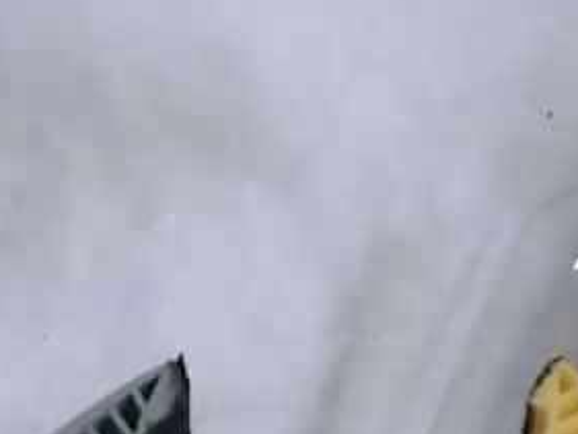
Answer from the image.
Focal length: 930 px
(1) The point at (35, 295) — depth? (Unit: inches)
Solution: 6.7 in.
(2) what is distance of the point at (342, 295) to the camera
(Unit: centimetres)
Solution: 17.6 cm.
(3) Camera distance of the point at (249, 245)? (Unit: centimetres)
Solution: 17.4 cm.
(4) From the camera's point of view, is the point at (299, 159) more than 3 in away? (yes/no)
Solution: Yes.
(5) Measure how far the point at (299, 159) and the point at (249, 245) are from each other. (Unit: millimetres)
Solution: 19 mm.
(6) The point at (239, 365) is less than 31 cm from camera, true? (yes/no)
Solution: Yes.
